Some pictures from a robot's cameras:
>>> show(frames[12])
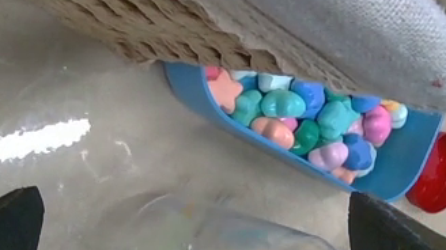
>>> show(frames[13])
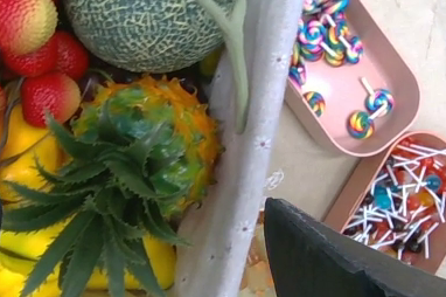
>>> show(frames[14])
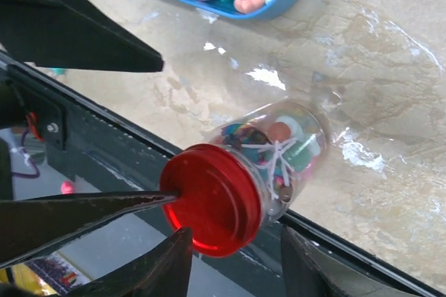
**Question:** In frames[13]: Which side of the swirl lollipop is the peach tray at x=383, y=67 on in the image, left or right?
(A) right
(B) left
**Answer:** A

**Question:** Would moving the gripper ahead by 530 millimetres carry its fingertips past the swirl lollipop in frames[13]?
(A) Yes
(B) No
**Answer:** A

